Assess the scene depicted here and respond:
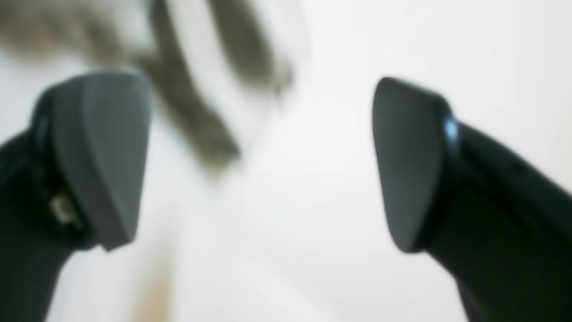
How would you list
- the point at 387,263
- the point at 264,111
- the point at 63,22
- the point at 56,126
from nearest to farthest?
the point at 56,126 < the point at 63,22 < the point at 264,111 < the point at 387,263

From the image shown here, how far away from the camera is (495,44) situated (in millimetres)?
323

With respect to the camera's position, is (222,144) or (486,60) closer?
(222,144)

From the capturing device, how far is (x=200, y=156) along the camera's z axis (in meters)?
0.227

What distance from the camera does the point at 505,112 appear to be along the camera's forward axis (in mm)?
348

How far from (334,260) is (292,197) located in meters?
0.062

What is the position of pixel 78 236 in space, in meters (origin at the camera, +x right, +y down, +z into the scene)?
(-0.041, 0.015, 0.082)

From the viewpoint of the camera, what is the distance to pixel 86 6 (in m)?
0.180

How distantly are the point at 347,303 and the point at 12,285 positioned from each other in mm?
272

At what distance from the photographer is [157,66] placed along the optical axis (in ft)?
0.669

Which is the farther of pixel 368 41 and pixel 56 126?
pixel 368 41

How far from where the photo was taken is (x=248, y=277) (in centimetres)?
26.3

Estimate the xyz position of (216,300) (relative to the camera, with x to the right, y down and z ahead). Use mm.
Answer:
(-43, 83, 255)

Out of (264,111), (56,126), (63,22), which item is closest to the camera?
(56,126)

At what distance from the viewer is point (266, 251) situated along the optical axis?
264 mm

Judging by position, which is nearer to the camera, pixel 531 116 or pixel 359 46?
pixel 359 46

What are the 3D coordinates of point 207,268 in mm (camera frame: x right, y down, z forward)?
(-46, 63, 247)

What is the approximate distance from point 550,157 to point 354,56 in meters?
0.249

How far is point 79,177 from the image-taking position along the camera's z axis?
0.075 m

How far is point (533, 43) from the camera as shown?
1.134 feet

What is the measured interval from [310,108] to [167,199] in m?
0.099

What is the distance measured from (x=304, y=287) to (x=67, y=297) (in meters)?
0.146

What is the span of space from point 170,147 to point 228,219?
0.056 meters
